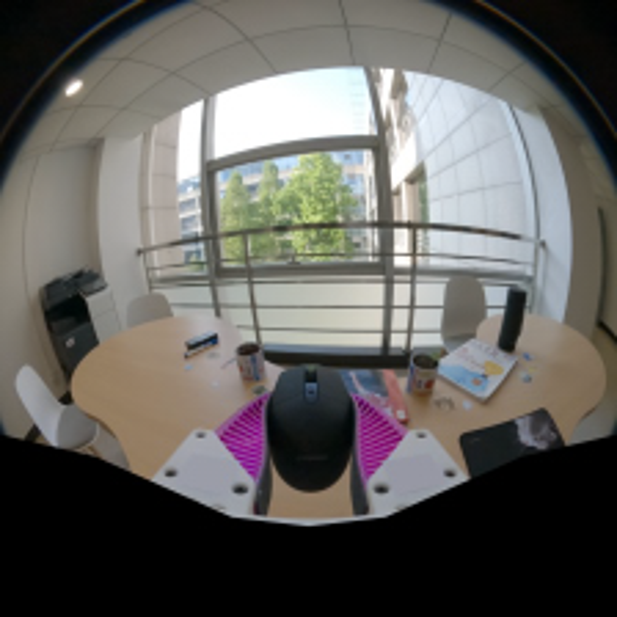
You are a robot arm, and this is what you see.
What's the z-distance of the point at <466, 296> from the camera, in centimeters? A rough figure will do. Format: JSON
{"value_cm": 127}
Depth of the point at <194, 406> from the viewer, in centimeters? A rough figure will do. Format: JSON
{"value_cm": 52}
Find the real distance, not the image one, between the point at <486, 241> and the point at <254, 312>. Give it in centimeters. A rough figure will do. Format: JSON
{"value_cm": 210}
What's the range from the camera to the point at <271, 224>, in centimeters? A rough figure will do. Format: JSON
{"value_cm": 188}
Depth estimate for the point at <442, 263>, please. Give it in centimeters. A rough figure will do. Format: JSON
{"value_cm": 171}
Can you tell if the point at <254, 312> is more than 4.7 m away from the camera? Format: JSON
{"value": false}
